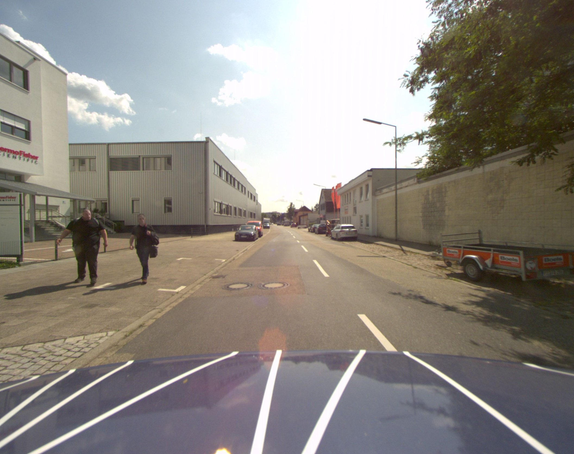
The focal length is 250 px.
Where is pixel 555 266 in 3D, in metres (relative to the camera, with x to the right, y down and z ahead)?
(5.91, 0.88, 5.66)

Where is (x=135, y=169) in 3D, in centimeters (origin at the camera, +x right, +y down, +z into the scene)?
(-2118, -794, 3384)

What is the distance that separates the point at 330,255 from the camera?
12.3m

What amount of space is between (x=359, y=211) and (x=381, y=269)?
19272 mm

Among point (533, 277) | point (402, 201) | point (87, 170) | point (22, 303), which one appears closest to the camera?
point (22, 303)

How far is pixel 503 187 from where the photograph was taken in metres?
9.74

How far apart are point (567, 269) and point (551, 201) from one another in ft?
11.6

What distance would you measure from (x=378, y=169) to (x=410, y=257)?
43.7 feet

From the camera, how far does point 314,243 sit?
17992mm

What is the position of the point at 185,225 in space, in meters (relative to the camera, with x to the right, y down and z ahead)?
(-11.55, -0.10, 27.74)

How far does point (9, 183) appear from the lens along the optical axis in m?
15.7

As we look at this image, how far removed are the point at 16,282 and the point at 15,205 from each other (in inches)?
128

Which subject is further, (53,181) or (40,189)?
(53,181)

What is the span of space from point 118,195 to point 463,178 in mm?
31627

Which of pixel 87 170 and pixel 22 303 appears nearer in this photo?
pixel 22 303

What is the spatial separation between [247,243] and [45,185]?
17032 millimetres

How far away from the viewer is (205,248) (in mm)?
15301

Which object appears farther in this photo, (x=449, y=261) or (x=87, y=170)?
(x=87, y=170)

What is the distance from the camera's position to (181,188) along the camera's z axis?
90.0 ft

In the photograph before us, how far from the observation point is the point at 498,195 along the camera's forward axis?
9982mm

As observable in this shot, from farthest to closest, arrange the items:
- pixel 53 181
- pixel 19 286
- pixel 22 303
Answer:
pixel 53 181 → pixel 19 286 → pixel 22 303

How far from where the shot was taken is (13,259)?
7.97 m

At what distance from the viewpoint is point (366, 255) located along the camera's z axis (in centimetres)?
1262
